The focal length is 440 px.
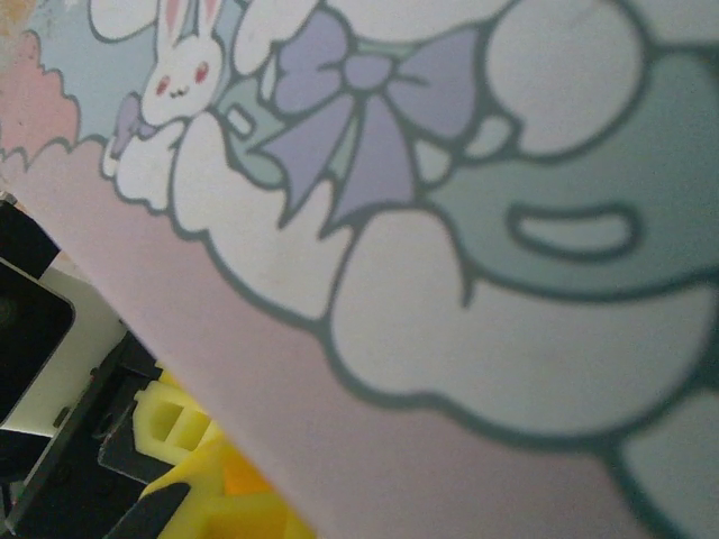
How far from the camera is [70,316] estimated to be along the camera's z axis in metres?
0.129

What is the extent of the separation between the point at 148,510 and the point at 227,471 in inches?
0.47

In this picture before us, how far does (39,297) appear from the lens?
121mm

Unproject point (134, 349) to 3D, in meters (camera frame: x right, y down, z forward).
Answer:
(-0.074, 0.027, 0.140)

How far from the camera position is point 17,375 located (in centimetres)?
12.3

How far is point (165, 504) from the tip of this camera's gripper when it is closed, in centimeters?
4.5

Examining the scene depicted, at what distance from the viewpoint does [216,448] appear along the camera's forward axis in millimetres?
72

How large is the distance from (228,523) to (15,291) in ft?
0.329

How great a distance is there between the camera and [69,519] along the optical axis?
133 mm

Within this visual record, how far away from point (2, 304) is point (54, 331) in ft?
0.053

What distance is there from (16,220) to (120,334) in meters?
0.048

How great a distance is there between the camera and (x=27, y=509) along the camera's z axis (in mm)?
125

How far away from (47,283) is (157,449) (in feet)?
0.189

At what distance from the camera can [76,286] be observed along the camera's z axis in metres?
0.134

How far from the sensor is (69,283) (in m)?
0.132

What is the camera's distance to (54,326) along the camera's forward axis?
126mm

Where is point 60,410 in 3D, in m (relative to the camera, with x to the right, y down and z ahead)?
(-0.100, 0.048, 0.144)

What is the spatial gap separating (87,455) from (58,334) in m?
0.039

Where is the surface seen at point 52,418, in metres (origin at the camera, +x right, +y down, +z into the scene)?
(-0.102, 0.050, 0.142)
